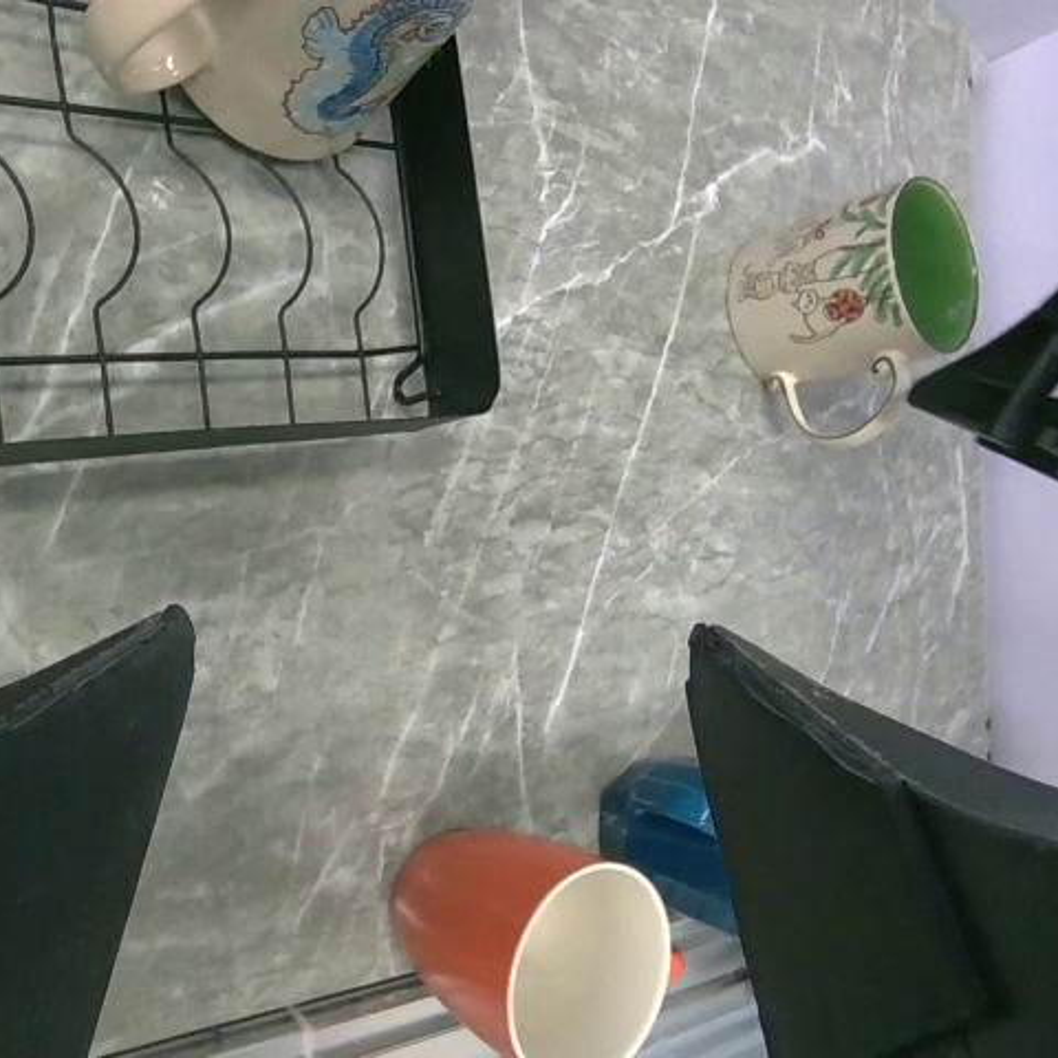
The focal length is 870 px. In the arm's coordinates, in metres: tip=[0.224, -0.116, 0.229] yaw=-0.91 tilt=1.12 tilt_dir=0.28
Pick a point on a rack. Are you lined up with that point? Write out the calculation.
Rack: at (31, 265)
Where the gripper would land, going straight down: (107, 629)
Error right in the picture ≈ -0.036 m
Error up in the picture ≈ 0.132 m
Picture right, in the arm's axes = (cos(yaw), sin(yaw)) = (cos(-0.91), sin(-0.91)) = (0.614, -0.790)
Picture up, in the arm's axes = (-sin(yaw), cos(yaw)) = (0.790, 0.614)
Move = error right × picture right + error up × picture up = -0.036 × (0.614, -0.790) + 0.132 × (0.790, 0.614) = (0.082, 0.109) m
Target = tip + move = (0.224, -0.116) + (0.082, 0.109) = (0.306, -0.007) m
Distance to move = √(0.082² + 0.109²) = 0.136 m
Lined up (within 0.02 m)? 0.136 ≥ 0.02, so no
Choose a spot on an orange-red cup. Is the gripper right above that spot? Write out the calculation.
Orange-red cup: at (591, 937)
Where the gripper would land, going straight down: (107, 629)
Error right in the picture ≈ 0.185 m
Error up in the picture ≈ -0.129 m
Picture right, in the arm's axes = (cos(yaw), sin(yaw)) = (cos(-0.91), sin(-0.91)) = (0.614, -0.790)
Picture up, in the arm's axes = (-sin(yaw), cos(yaw)) = (0.790, 0.614)
Move = error right × picture right + error up × picture up = 0.185 × (0.614, -0.790) + (-0.129) × (0.790, 0.614) = (0.012, -0.225) m
Target = tip + move = (0.224, -0.116) + (0.012, -0.225) = (0.236, -0.341) m
Distance to move = √(0.012² + (-0.225)²) = 0.225 m
Lined up (within 0.02 m)? 0.225 ≥ 0.02, so no
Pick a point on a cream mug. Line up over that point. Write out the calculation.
Cream mug: at (869, 287)
Where the gripper would land, going straight down: (107, 629)
Error right in the picture ≈ 0.362 m
Error up in the picture ≈ 0.192 m
Picture right, in the arm's axes = (cos(yaw), sin(yaw)) = (cos(-0.91), sin(-0.91)) = (0.614, -0.790)
Picture up, in the arm's axes = (-sin(yaw), cos(yaw)) = (0.790, 0.614)
Move = error right × picture right + error up × picture up = 0.362 × (0.614, -0.790) + 0.192 × (0.790, 0.614) = (0.374, -0.168) m
Target = tip + move = (0.224, -0.116) + (0.374, -0.168) = (0.598, -0.284) m
Distance to move = √(0.374² + (-0.168)²) = 0.410 m
Lined up already (within 0.02 m)? 0.410 ≥ 0.02, so no
